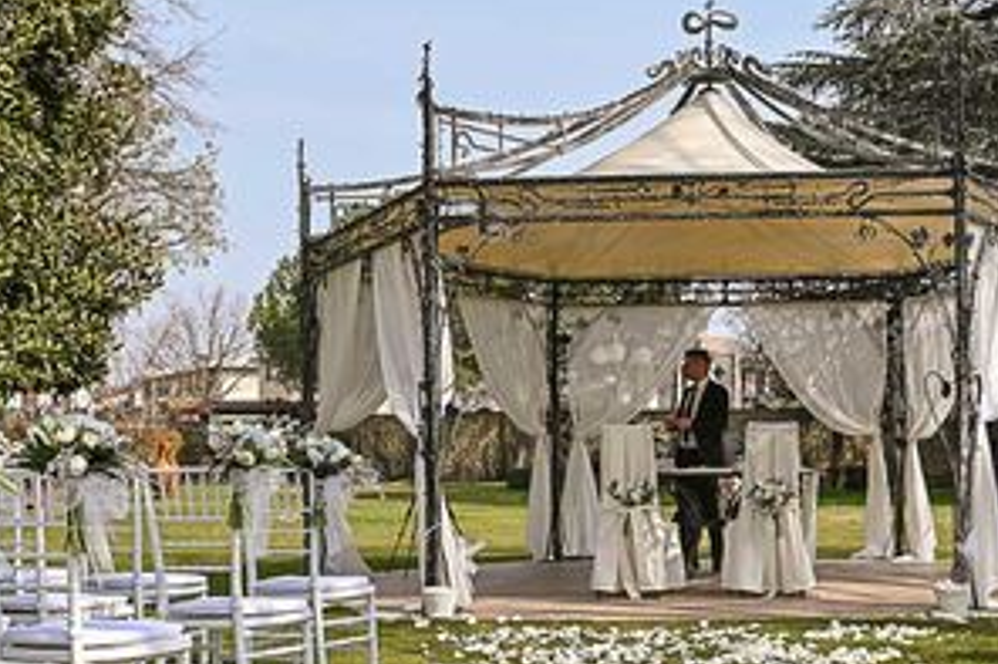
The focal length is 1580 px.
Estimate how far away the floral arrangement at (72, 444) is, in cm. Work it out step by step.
Endpoints: (18, 447), (128, 447)
True size ~ 37.8 cm
Size in the image = 128 - 18 = 110 px
Depth = focal length * true size / size in the image = 1580 * 37.8 / 110 = 542.9 cm
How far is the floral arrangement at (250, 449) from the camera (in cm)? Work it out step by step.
Endpoints: (209, 443), (292, 443)
True size ~ 32.5 cm
Size in the image = 292 - 209 = 83 px
Depth = focal length * true size / size in the image = 1580 * 32.5 / 83 = 618.7 cm
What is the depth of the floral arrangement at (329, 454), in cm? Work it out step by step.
Endpoints: (291, 446), (356, 473)
True size ~ 31.2 cm
Size in the image = sqrt((356 - 291)**2 + (473 - 446)**2) = 70 px
Depth = focal length * true size / size in the image = 1580 * 31.2 / 70 = 704.2 cm
